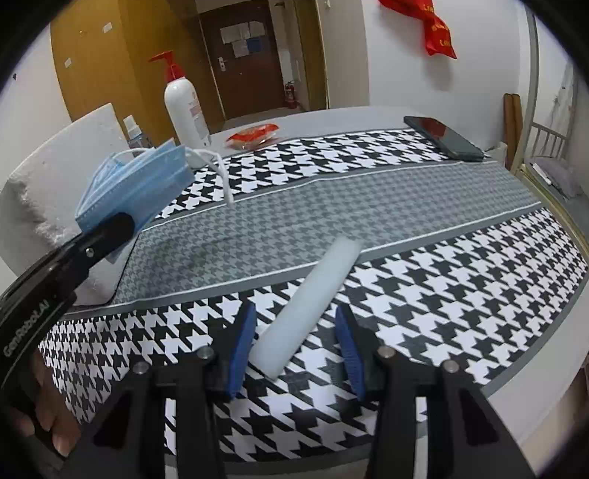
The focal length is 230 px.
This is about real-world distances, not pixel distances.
est. distance point (423,280) to point (435,114): 61.3 inches
point-to-point distance point (119,226)–point (190,227): 4.5 inches
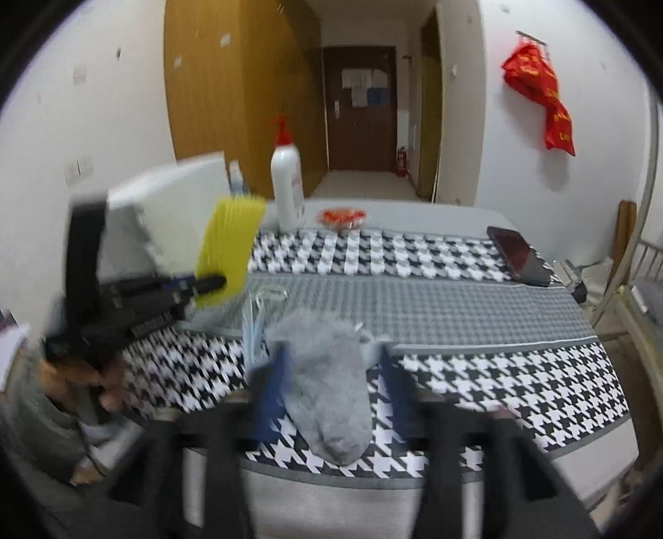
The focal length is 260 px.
est. distance point (220,376) to point (437,378): 7.9 inches
point-to-point distance point (301,156)–point (292,308): 94.8 inches
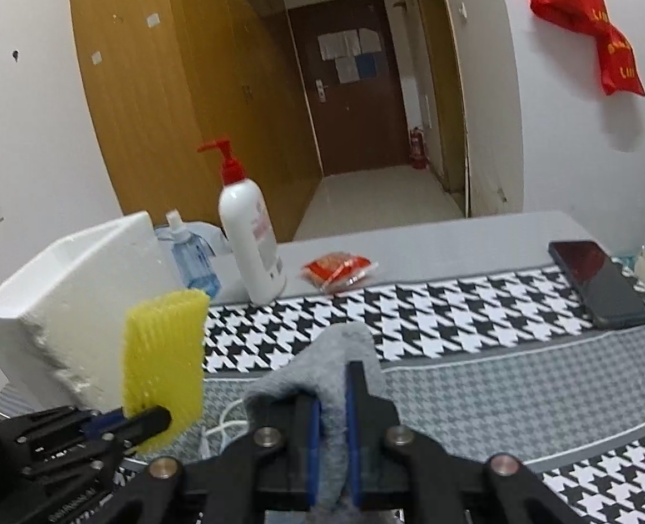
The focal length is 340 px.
est. distance point (388,263) to point (545,316): 8.2 inches
point-to-point distance point (426,112)–point (521,246): 118.1 inches
